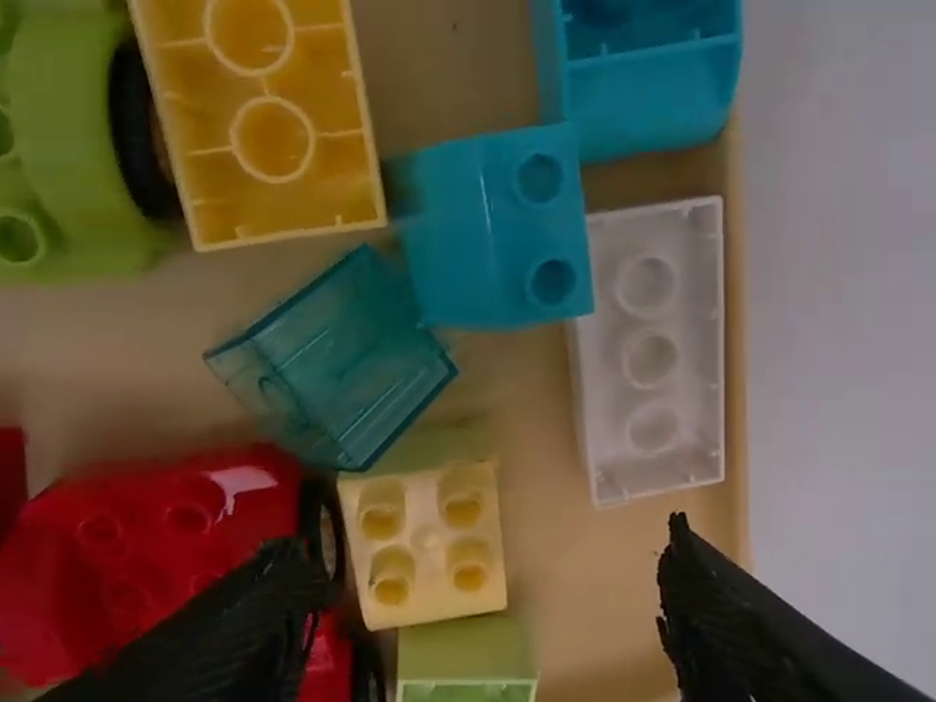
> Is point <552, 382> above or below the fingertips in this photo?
above
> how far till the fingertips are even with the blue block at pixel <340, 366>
0.9 inches
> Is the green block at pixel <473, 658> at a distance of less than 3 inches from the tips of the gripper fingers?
yep
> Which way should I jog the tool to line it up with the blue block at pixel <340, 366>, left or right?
left
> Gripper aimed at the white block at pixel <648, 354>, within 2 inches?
yep
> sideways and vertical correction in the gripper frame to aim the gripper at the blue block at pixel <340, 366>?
1.0 inches to the left, 1.0 inches up
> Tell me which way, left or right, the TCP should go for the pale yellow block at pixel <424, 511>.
left
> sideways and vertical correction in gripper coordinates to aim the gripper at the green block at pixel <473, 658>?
0.1 inches to the left, 2.0 inches down
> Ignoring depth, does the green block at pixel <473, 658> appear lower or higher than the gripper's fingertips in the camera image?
lower
